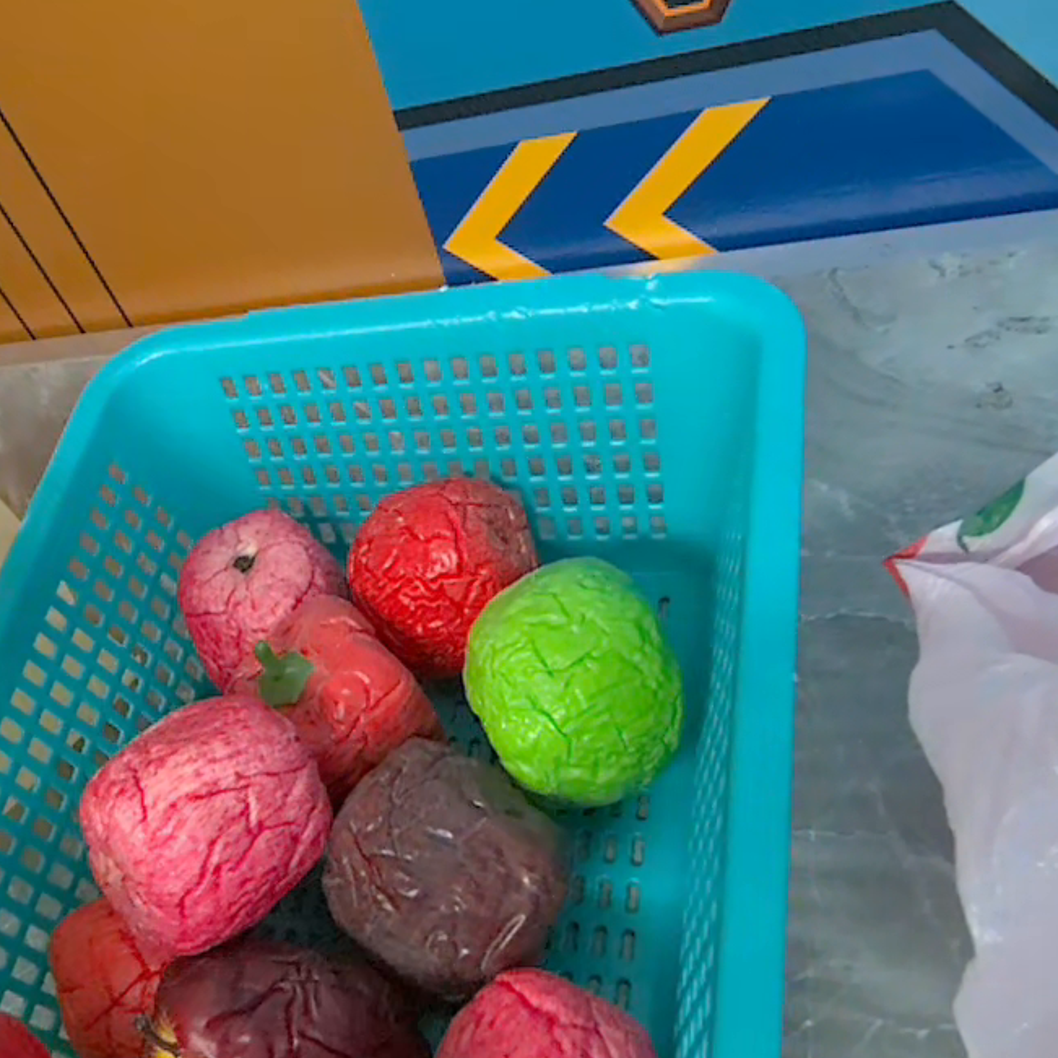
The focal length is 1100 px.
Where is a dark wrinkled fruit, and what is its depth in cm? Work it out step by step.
Pixel: (442, 845)
Edge pixels: (368, 950), (523, 795)
Size in pixels = sqrt((523 - 368)^2 + (950 - 795)^2) = 219 px
True size: about 6.4 cm
Depth = focal length * true size / size in pixels = 1100 * 6.4 / 219 = 32.1 cm
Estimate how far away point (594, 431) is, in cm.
39.8
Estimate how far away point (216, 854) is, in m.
0.323
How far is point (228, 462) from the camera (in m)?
0.454
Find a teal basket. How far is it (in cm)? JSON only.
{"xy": [605, 392], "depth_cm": 38.8}
